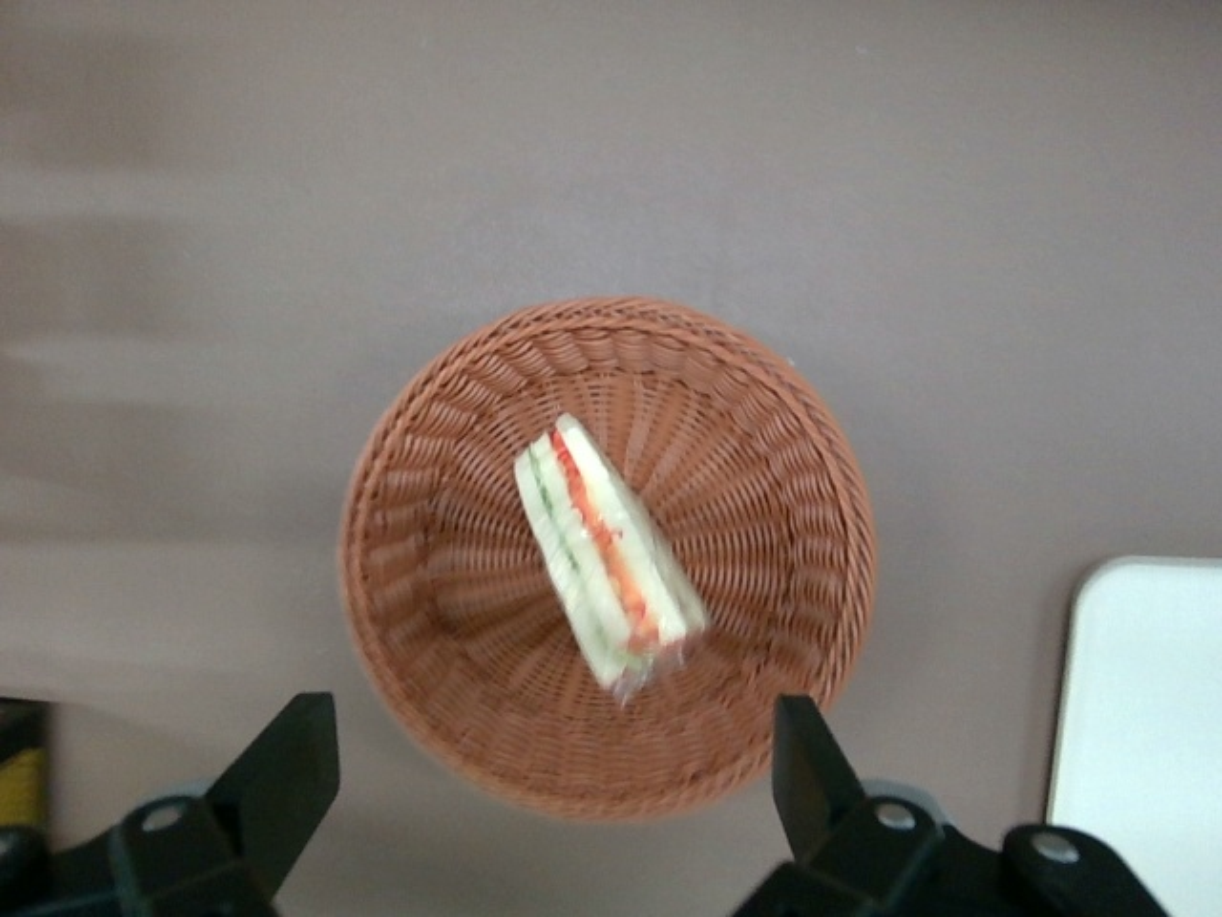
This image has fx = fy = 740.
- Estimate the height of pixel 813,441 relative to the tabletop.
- 6.2 centimetres
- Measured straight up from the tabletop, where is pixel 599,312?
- 5.7 centimetres
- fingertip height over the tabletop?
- 29.7 centimetres
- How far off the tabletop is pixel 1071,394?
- 0.0 centimetres
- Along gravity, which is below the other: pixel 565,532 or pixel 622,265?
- pixel 622,265
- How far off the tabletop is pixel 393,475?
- 4.5 centimetres
